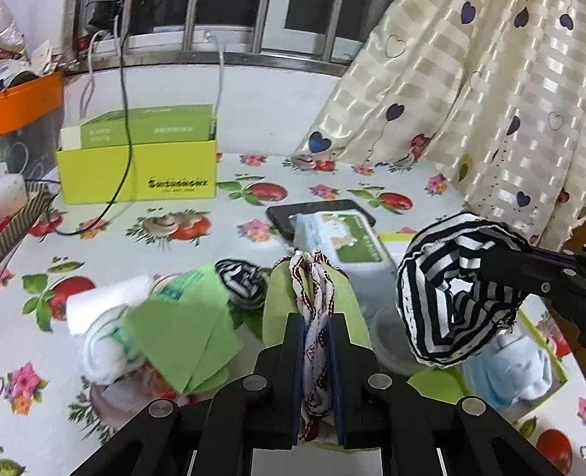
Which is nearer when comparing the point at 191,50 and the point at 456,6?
the point at 456,6

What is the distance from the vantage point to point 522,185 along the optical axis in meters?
0.690

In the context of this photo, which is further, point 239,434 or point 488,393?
point 488,393

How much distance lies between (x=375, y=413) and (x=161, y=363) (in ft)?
0.592

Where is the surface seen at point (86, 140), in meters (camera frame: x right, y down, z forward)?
(-0.309, -0.145, 0.360)

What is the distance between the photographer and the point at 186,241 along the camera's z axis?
37.6 cm

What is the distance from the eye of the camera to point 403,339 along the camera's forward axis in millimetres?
222

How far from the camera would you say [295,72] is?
0.538m

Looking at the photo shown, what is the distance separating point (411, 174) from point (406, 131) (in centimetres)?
9.8

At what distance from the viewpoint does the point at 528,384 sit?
0.211 metres

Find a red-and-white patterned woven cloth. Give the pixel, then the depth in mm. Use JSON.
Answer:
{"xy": [311, 288], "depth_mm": 142}

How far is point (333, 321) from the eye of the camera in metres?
0.111

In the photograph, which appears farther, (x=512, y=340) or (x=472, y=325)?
(x=512, y=340)

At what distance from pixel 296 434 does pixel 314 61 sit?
617 millimetres

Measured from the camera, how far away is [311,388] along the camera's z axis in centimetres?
10.0

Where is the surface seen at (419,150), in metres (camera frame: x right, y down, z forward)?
(0.288, -0.204, 0.635)

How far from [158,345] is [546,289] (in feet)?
0.807

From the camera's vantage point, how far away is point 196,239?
1.257 ft
